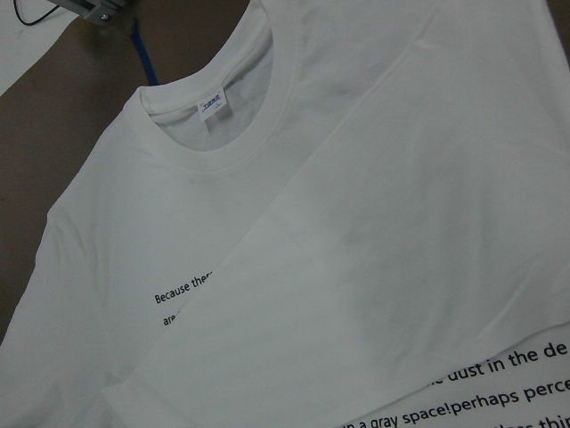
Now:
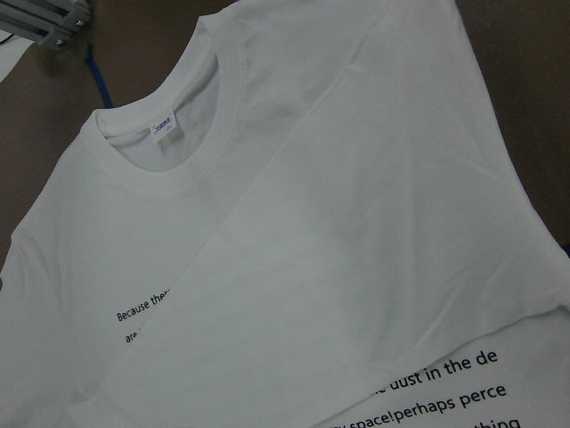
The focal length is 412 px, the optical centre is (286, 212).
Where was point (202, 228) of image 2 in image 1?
[249, 210]
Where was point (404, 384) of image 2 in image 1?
[464, 375]
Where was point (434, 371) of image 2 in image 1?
[497, 362]
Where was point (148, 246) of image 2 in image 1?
[191, 227]
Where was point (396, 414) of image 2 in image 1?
[454, 406]
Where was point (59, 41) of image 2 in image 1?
[104, 16]
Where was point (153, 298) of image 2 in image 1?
[194, 280]
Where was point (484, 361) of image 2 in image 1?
[552, 353]
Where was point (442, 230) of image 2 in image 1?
[512, 215]
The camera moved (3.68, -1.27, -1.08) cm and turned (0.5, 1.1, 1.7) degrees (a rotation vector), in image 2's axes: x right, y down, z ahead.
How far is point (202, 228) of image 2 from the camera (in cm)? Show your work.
In image 1: (249, 210)
Lens distortion: small
With the camera's turn undone = (249, 210) rotated by (-0.5, -1.1, -1.7) degrees = (241, 215)
Parallax in x = 241 - 202 = 39 px
Pixels from centre = 241 - 286 = -45 px
Depth = (focal length * move right - pixels from centre * move ahead) / parallax = (412 * 3.68 - (-45) * (-1.08)) / 39 = (1516.16 - 48.6) / 39 = 1467.56 / 39 = 37.6 cm
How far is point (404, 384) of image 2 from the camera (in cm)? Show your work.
In image 1: (464, 375)
Lens distortion: small
With the camera's turn undone = (464, 375) rotated by (-0.5, -1.1, -1.7) degrees = (460, 373)
Parallax in x = 460 - 404 = 56 px
Pixels from centre = 460 - 286 = 174 px
Depth = (focal length * move right - pixels from centre * move ahead) / parallax = (412 * 3.68 - 174 * (-1.08)) / 56 = (1516.16 - (-187.92)) / 56 = 1704.08 / 56 = 30.4 cm
